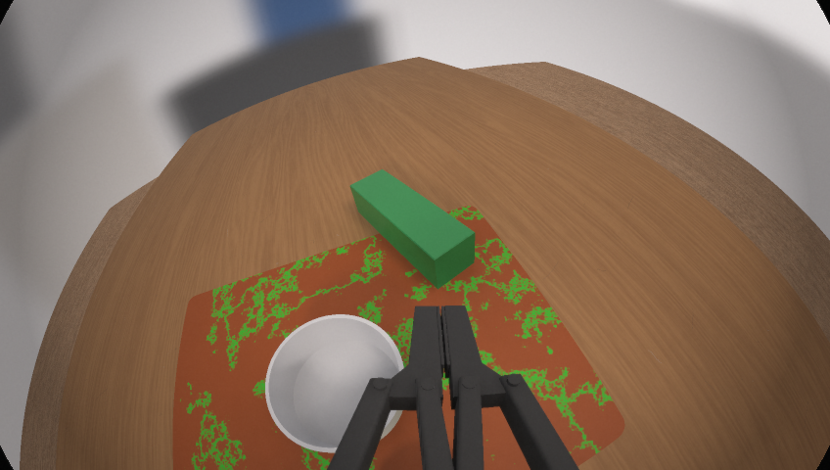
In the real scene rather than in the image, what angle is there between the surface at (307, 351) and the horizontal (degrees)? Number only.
79
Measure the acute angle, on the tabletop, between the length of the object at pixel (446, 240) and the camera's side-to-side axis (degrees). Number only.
53
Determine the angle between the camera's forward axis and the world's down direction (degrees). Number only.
46
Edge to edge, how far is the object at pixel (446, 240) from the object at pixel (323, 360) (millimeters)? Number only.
65
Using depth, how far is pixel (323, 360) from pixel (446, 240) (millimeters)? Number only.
138
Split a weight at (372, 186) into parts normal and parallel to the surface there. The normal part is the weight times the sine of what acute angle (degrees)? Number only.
90
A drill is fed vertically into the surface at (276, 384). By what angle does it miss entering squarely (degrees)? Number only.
84
